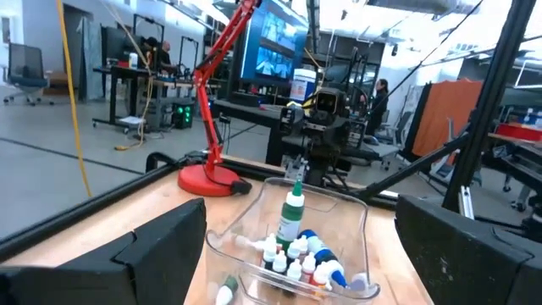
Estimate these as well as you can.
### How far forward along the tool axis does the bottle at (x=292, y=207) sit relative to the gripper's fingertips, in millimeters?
About 261 mm.

